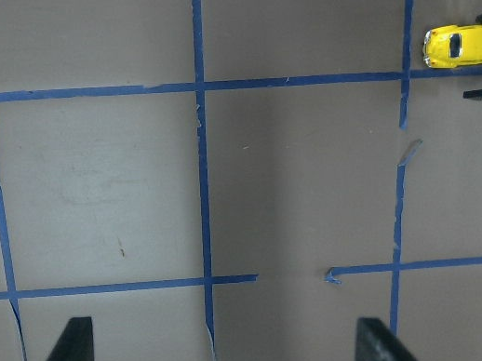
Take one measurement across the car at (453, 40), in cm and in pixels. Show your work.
Physical size ≈ 4.4 cm
Edge pixels: (451, 25), (457, 65)
Size in pixels = √((457 − 451)² + (65 − 25)²) = 40 px
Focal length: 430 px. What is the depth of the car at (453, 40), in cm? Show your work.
Distance = focal length × physical size / size in pixels = 430 × 4.4 / 40 = 47.3 cm
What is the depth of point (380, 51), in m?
0.499
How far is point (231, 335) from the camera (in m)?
0.561
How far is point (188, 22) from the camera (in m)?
0.482
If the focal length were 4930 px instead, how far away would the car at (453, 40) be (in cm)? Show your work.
Distance = focal length × physical size / size in pixels = 4930 × 4.4 / 40 = 542.3 cm
